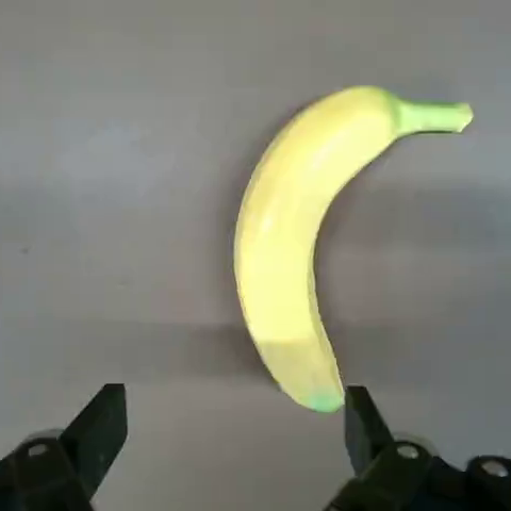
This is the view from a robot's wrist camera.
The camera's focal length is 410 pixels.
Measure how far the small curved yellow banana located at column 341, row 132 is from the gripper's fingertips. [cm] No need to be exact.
About 12 centimeters straight-line.
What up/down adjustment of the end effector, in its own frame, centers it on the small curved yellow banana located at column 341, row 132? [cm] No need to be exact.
It's 10 centimeters up.
